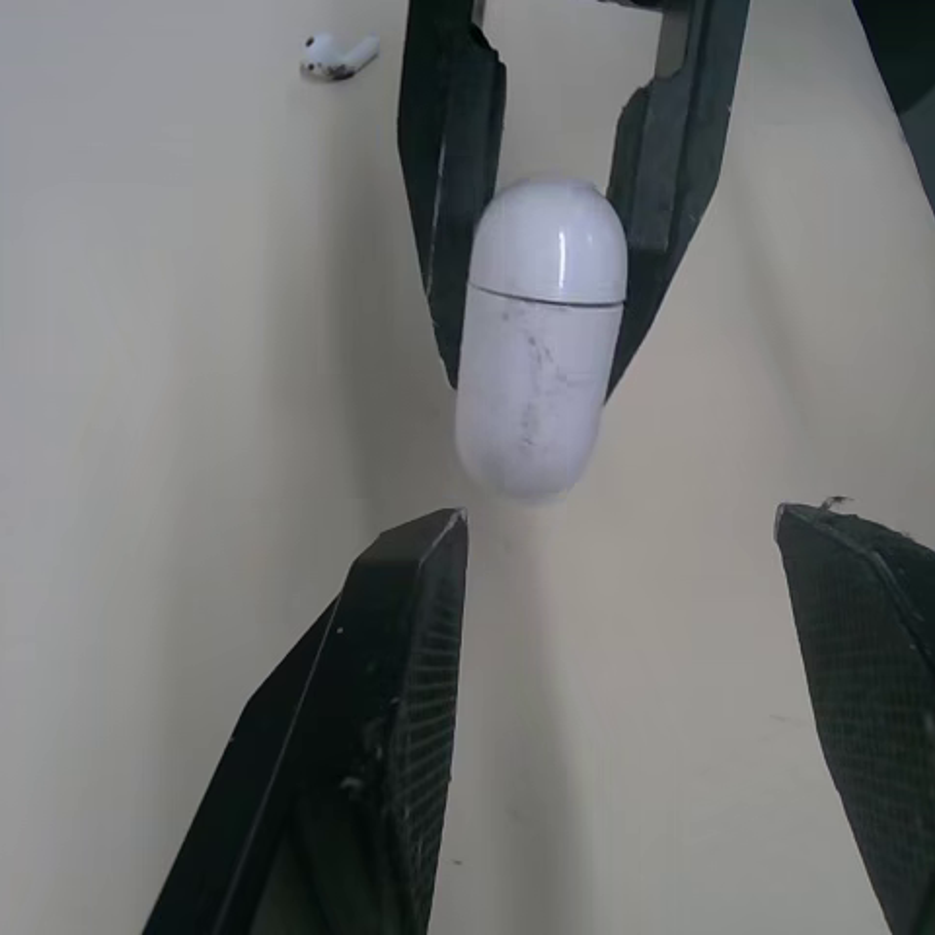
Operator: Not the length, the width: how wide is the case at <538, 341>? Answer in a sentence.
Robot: The breadth of the case at <538, 341> is about 20 millimetres.
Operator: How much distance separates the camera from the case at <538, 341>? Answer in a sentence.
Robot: The camera sees the case at <538, 341> at a depth of 96 millimetres.
